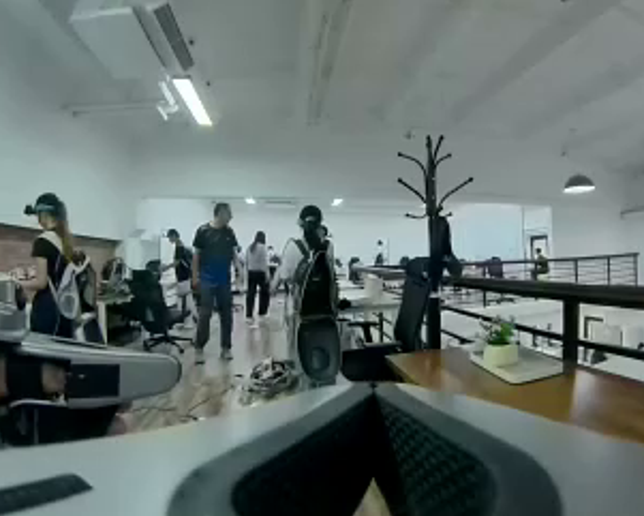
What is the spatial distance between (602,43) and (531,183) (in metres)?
2.857

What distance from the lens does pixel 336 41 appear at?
292.6cm

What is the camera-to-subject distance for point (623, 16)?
73.84 inches

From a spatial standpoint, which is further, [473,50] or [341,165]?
[341,165]

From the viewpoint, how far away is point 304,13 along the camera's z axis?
2561mm

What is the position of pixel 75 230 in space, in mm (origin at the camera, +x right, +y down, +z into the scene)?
(-3148, -298, 3707)

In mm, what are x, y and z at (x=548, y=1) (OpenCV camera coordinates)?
(2115, -2480, 2075)

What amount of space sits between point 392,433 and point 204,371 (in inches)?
144.00

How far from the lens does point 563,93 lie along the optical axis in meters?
3.478

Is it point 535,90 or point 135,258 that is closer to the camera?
point 535,90

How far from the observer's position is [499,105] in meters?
4.090

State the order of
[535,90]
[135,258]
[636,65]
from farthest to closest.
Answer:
[135,258] → [535,90] → [636,65]

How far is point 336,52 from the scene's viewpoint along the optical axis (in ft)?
10.222

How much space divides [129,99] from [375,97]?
11.028ft

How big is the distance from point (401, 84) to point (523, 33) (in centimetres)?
176.5

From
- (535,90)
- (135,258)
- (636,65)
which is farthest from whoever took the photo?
(135,258)

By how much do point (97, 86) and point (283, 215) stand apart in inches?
126.76

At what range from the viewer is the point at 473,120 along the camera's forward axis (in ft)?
15.022

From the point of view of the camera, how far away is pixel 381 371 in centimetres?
196.1

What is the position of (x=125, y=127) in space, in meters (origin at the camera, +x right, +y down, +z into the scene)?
(-3.226, -2.018, 4.670)

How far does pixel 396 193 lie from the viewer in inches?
206.79

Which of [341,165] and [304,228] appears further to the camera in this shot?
[341,165]

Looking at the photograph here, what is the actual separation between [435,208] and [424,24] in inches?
104.06
